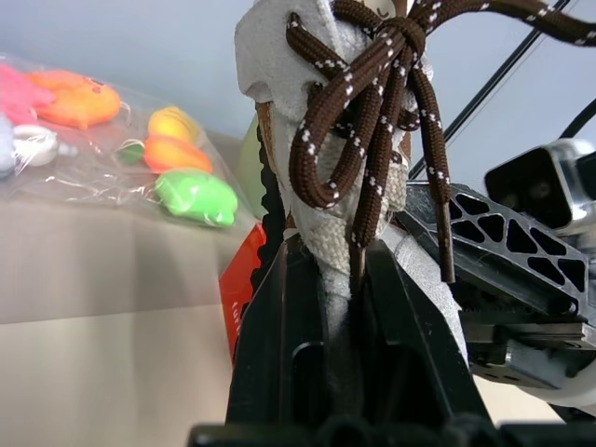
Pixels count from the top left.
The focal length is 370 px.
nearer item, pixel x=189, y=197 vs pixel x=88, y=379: pixel x=88, y=379
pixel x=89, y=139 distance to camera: 0.403 m
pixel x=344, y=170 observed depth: 0.068 m
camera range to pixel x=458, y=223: 0.108 m
